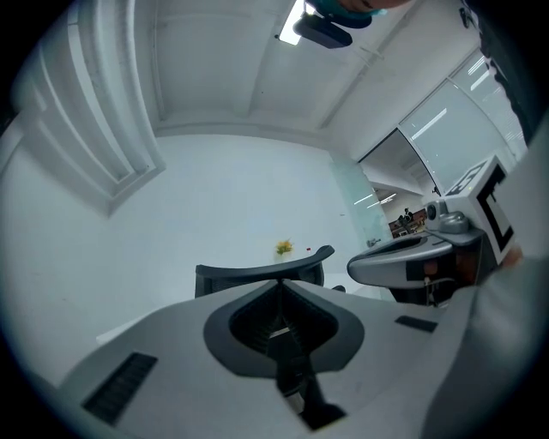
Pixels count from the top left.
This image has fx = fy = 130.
depth reading for pixel (218,252) (metres) = 0.877
pixel (335,151) z-depth (metres) = 2.363
distance pixel (218,252) to pixel (178,178) (metres) = 0.770
pixel (178,178) observed depth (metres) = 0.986
depth reading for pixel (192,239) (metres) = 0.851
